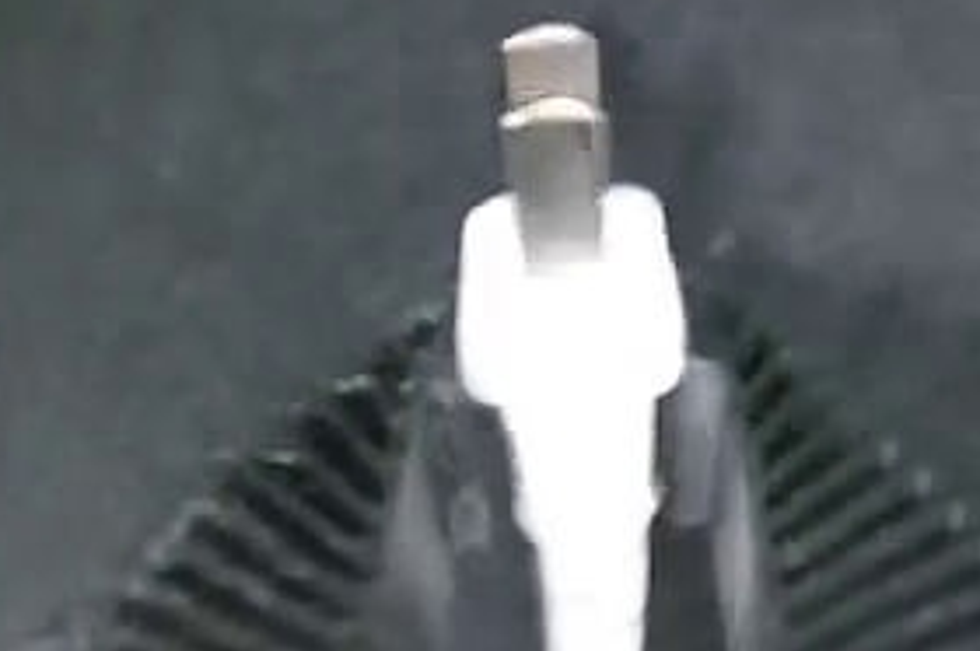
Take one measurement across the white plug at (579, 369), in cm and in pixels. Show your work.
Actual span ≈ 1.6 cm
Edges: (460, 369), (684, 369)
Span in the image = 684 - 460 = 224 px
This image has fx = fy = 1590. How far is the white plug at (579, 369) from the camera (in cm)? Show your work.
Depth = focal length × actual span / span in the image = 1590 × 1.6 / 224 = 11.4 cm
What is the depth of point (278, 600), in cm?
9.3
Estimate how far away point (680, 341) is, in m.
0.112
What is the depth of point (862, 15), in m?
0.119
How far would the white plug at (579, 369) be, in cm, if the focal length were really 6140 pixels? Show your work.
Depth = focal length × actual span / span in the image = 6140 × 1.6 / 224 = 43.9 cm
